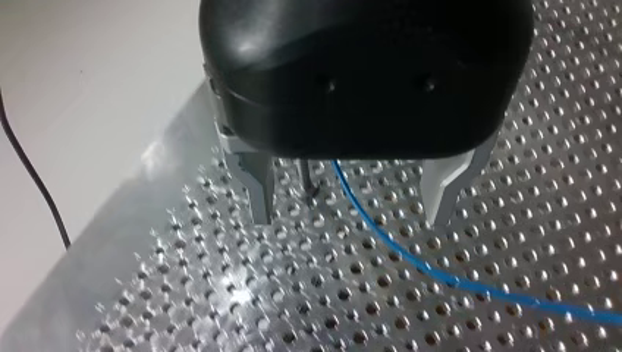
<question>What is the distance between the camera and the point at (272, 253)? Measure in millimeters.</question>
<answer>around 316 mm</answer>
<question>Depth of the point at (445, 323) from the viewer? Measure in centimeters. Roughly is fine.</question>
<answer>around 28 cm</answer>
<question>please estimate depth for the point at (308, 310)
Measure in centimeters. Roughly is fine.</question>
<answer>around 29 cm</answer>
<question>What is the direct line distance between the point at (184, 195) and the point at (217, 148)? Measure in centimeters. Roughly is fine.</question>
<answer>around 5 cm</answer>
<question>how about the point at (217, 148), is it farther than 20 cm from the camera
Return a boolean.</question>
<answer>true</answer>
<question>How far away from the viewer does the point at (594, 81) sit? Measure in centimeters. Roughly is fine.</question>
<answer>around 37 cm</answer>
